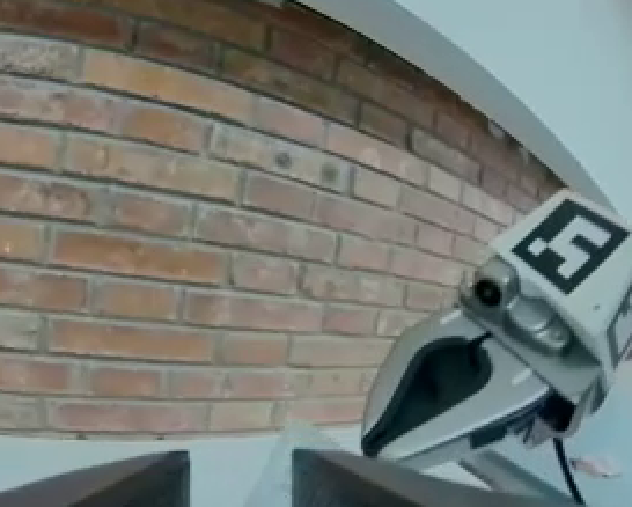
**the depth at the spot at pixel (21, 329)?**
Approx. 12.9 inches.

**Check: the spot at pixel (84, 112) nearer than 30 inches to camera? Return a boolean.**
True

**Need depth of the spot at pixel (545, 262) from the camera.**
Approx. 7.3 inches.

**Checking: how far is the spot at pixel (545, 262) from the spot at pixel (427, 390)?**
Approx. 4.1 inches.

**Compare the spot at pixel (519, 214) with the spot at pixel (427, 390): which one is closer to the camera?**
The spot at pixel (427, 390).

